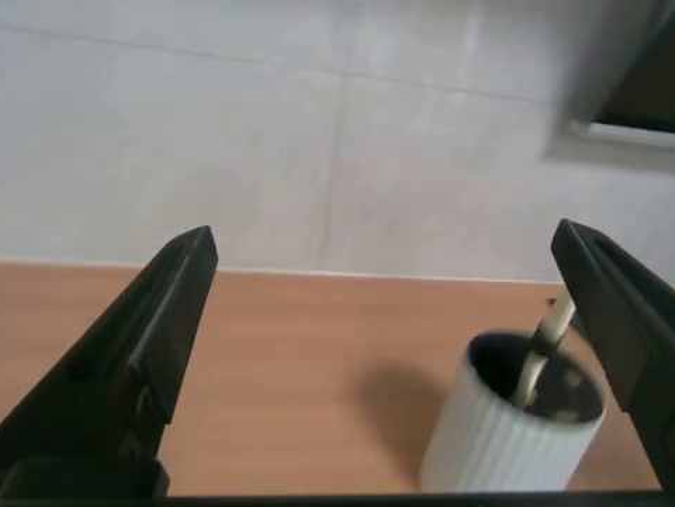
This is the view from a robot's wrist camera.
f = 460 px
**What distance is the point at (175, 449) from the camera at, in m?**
0.511

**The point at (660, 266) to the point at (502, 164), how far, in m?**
0.567

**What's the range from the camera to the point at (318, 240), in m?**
0.915

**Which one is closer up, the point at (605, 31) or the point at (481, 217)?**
point at (605, 31)

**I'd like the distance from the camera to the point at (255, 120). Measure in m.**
0.775

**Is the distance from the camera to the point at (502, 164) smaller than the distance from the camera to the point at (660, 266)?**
yes

